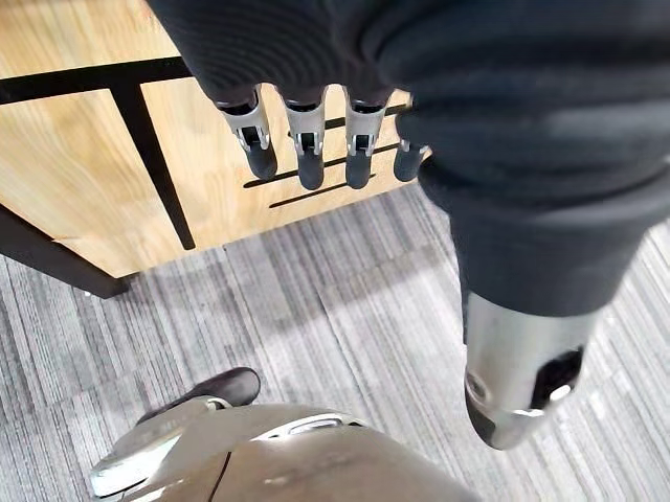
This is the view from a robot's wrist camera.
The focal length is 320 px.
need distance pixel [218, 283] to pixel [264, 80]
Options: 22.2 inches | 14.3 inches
22.2 inches
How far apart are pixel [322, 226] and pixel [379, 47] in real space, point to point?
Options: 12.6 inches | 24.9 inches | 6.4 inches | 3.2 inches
24.9 inches
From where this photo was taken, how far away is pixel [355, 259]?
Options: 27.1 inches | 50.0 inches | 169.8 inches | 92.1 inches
27.1 inches
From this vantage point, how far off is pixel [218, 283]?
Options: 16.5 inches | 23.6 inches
23.6 inches
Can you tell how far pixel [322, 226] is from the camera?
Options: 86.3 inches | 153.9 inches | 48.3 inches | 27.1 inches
27.1 inches
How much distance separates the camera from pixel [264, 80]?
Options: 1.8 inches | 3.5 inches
3.5 inches
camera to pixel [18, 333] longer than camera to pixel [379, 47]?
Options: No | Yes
Yes
